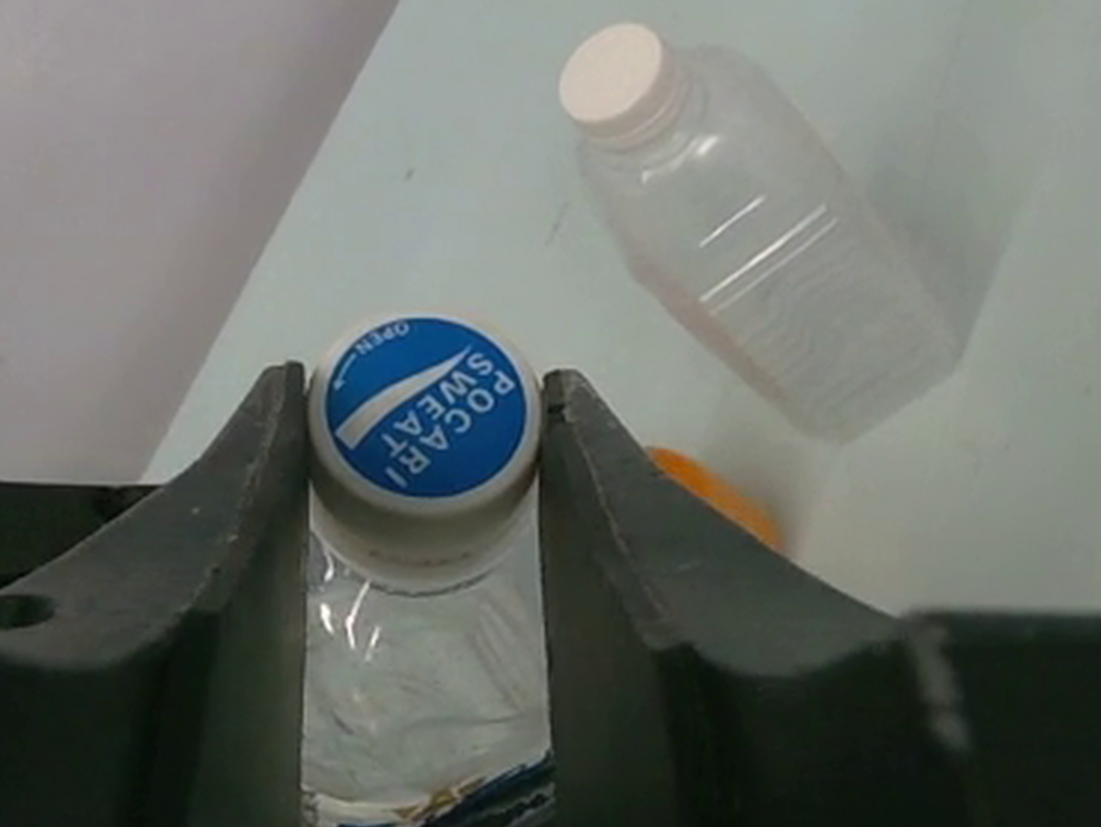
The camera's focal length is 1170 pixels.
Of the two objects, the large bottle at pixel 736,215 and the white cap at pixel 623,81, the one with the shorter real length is the white cap.
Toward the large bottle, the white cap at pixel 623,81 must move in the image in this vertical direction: down.
